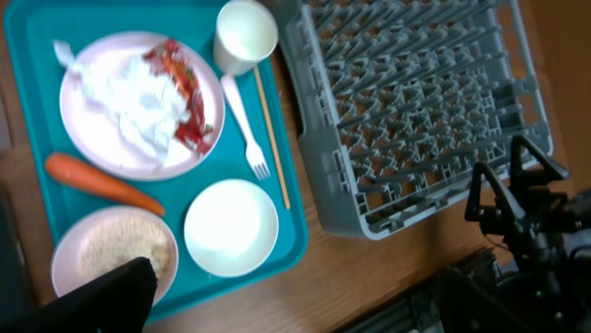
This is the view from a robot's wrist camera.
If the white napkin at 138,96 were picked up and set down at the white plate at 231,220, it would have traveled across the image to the right.
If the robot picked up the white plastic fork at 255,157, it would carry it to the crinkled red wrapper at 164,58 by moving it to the left in the frame.
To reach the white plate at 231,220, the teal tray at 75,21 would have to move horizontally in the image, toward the right.
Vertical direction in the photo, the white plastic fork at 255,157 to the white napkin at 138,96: up.
